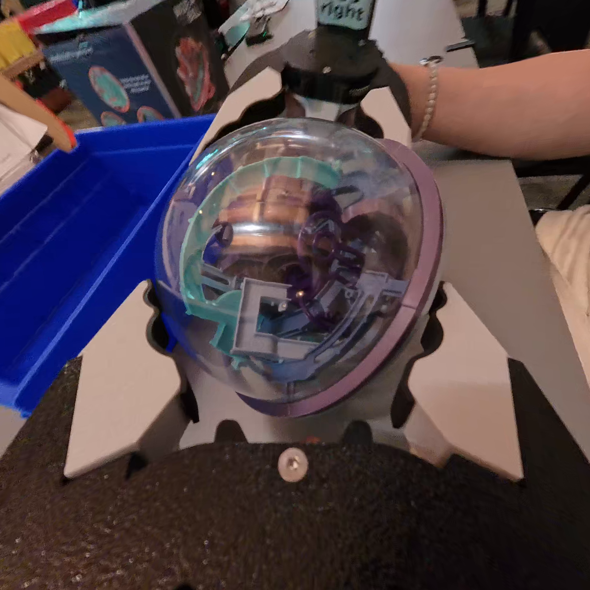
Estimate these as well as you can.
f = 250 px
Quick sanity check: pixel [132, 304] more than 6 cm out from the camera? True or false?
True
